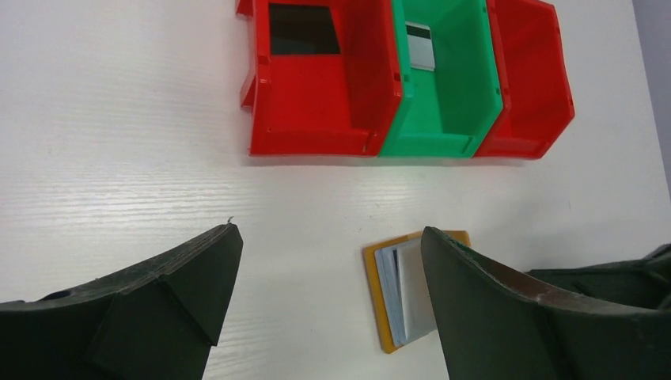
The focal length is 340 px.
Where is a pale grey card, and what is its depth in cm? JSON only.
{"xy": [421, 47], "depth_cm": 39.6}
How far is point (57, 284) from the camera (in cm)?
23.2
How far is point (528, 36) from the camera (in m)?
0.422
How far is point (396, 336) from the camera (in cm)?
32.7
